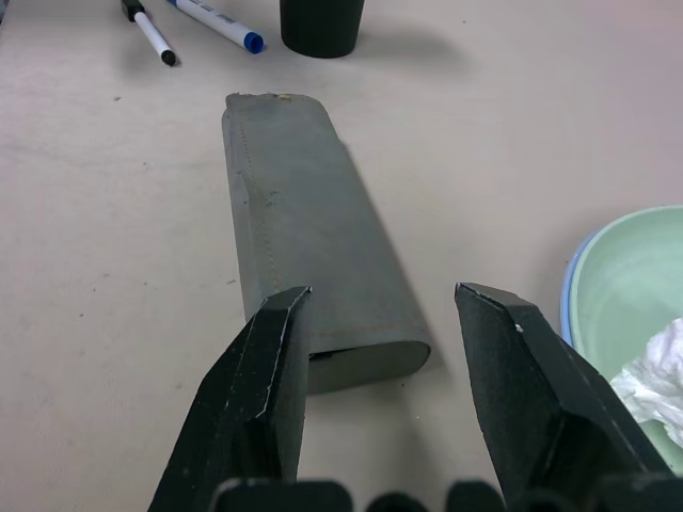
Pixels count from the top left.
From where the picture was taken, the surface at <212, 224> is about 19.7 centimeters away.
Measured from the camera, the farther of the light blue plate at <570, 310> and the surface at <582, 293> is the surface at <582, 293>.
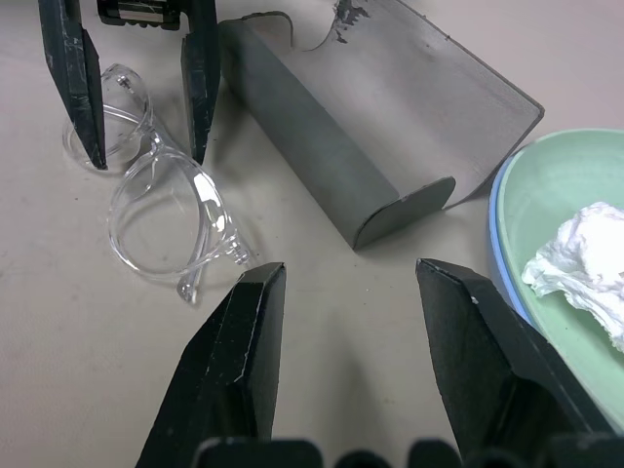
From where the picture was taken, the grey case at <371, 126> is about 22.0 centimeters away.
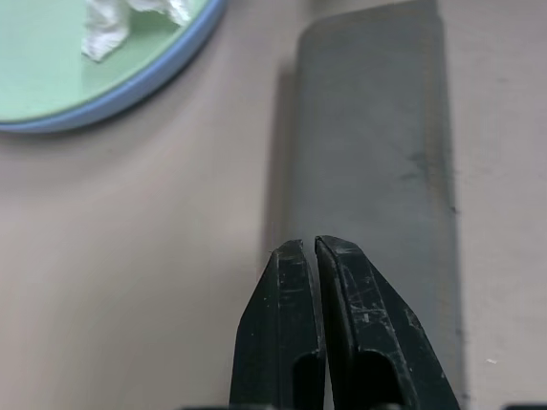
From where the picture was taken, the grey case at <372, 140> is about 11.8 centimeters away.
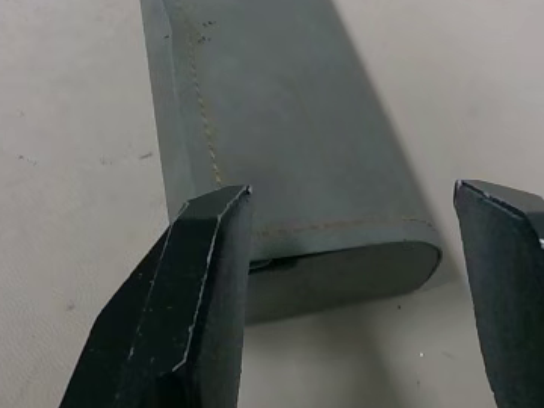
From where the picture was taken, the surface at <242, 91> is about 15.0 centimeters away.
